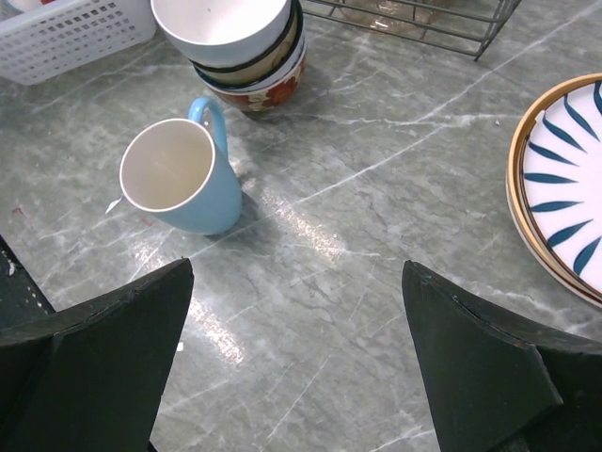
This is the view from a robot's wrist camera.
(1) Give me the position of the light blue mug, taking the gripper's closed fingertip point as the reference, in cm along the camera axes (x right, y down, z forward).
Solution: (-11.8, -6.6, 19.8)
